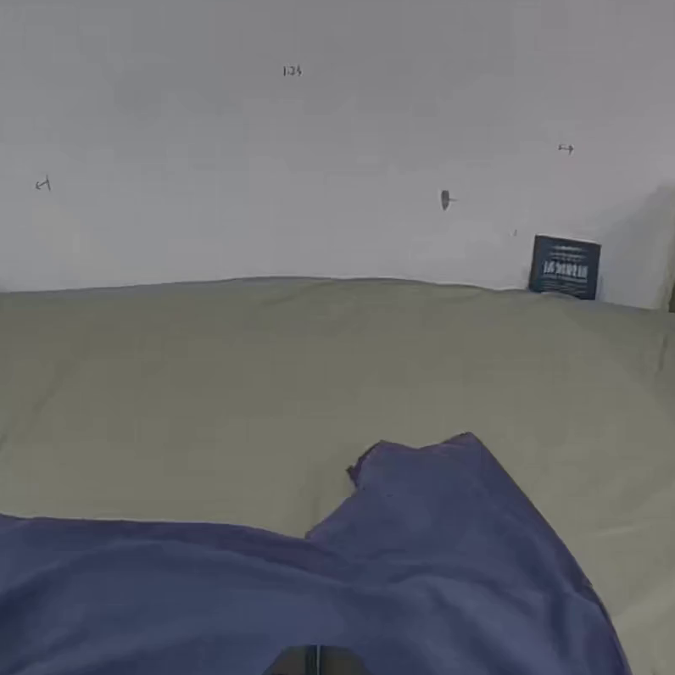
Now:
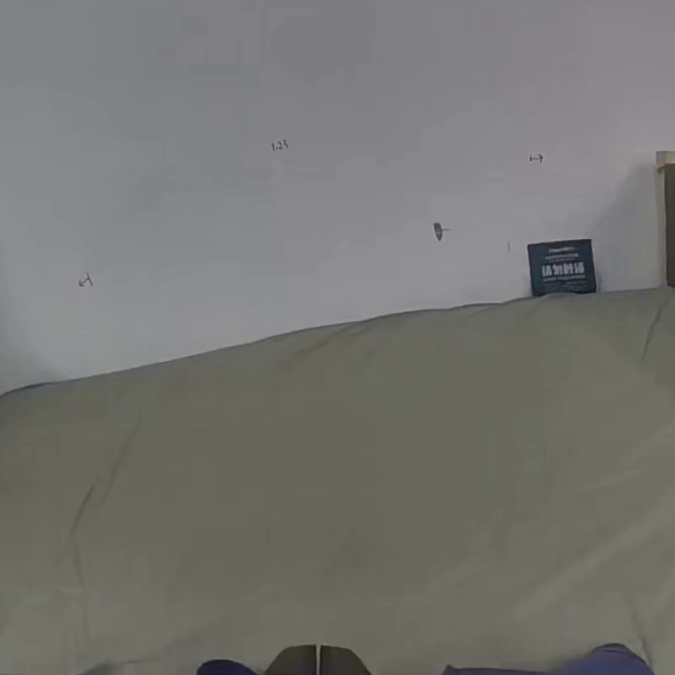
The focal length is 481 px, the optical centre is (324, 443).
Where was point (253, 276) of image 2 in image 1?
[231, 208]
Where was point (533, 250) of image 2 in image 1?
[540, 243]
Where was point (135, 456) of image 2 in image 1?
[65, 396]
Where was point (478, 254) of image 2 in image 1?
[481, 235]
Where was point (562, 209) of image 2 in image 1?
[578, 210]
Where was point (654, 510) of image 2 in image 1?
out of view
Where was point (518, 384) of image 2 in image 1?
[525, 388]
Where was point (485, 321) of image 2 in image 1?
[482, 307]
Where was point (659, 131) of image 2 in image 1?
out of view
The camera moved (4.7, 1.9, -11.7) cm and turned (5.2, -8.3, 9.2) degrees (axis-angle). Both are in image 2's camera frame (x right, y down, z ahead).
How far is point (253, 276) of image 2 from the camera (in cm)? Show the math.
Match in image 1: (231, 208)
Lens distortion: too large to triangulate
Depth ~ 118.5 cm
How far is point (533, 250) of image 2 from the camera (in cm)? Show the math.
Match in image 1: (540, 243)
Lens distortion: too large to triangulate
Depth ~ 107.0 cm
